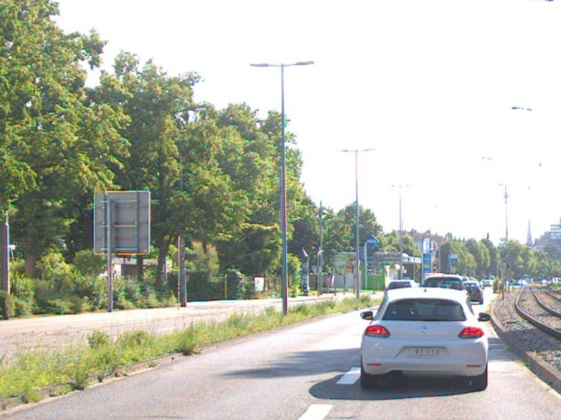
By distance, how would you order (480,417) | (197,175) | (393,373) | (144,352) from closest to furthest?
(480,417) → (393,373) → (144,352) → (197,175)

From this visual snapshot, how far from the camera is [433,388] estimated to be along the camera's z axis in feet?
52.3

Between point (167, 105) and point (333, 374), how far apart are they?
196ft

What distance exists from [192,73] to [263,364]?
194 feet

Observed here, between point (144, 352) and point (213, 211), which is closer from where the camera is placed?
point (144, 352)

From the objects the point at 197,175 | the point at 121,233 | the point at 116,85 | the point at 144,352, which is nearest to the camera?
the point at 144,352

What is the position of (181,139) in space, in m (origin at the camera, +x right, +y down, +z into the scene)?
(-6.19, -4.28, 79.58)

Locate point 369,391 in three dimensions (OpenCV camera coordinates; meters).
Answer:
(1.15, 2.23, 15.62)

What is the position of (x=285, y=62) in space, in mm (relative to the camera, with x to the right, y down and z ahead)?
(187, -4947, 43609)

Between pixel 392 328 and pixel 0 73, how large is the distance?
90.3 ft

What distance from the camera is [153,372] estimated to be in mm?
18831

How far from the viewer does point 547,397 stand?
14518 mm

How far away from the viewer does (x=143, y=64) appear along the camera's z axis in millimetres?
79159

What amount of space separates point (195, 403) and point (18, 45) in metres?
30.5

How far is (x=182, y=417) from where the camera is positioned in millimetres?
13115

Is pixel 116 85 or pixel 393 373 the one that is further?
pixel 116 85

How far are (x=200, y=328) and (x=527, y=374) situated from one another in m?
10.3

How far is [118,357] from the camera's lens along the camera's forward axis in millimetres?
19982

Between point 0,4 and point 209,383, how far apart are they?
1108 inches

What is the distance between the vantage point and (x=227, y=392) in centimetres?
1562

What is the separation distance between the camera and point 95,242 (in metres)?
62.7

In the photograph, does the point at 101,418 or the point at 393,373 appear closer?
the point at 101,418

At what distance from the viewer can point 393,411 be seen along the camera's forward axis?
1329cm
